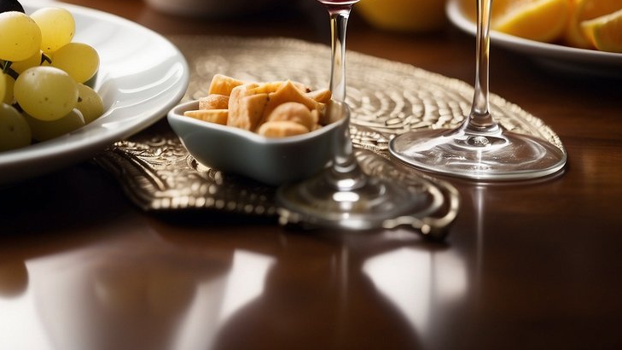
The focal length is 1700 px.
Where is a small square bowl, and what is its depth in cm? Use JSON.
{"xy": [257, 148], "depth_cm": 67.6}
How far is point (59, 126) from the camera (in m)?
0.706
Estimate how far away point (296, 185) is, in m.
0.681
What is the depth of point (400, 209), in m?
0.663
